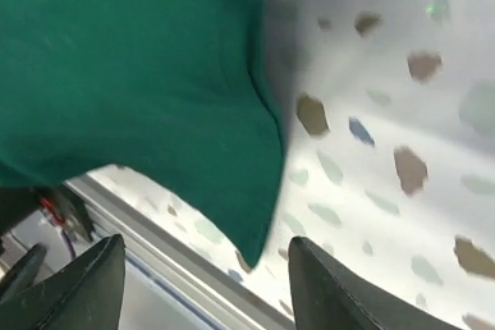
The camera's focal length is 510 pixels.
Moving straight along its axis, the tool tip reaches the level of the green cloth at (79, 7) after 3 inches.
From the hand's current position, the green cloth at (79, 7) is to the left.
